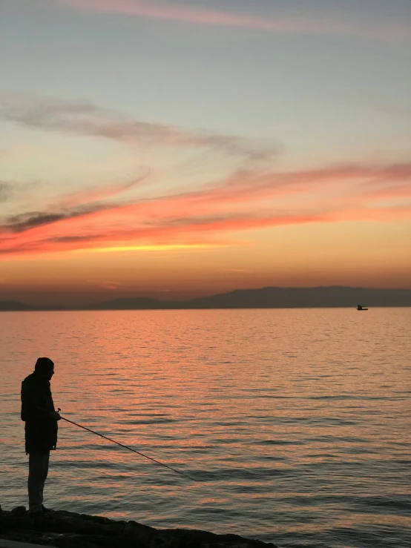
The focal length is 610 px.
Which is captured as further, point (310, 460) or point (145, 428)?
point (145, 428)

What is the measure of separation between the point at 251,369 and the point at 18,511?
1517 inches

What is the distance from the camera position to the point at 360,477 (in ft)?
53.9

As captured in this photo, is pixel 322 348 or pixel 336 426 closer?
pixel 336 426

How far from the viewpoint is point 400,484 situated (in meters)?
15.8

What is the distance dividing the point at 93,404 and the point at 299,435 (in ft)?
39.9

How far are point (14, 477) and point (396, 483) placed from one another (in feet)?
33.4

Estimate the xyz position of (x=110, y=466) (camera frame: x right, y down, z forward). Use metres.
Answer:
(-2.78, 5.66, 18.02)

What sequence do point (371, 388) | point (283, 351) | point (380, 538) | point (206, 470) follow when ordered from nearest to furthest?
point (380, 538), point (206, 470), point (371, 388), point (283, 351)

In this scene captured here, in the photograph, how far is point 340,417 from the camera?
26.3 meters

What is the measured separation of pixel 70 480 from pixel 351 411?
609 inches

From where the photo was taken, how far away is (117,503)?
1444 centimetres

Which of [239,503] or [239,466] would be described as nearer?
[239,503]

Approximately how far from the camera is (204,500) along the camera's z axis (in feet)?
48.0

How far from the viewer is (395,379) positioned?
4162 cm

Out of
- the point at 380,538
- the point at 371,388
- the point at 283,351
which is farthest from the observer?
the point at 283,351

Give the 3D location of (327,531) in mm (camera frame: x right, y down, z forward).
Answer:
(2496, 5265, 12547)

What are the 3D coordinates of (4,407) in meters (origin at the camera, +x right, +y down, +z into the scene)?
(-9.49, 6.29, 28.91)

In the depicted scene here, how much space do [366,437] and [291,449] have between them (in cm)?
362

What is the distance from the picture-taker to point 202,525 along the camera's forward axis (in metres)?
12.9

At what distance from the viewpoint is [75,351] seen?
7238cm

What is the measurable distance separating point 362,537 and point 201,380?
29737mm

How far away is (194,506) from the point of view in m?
14.2
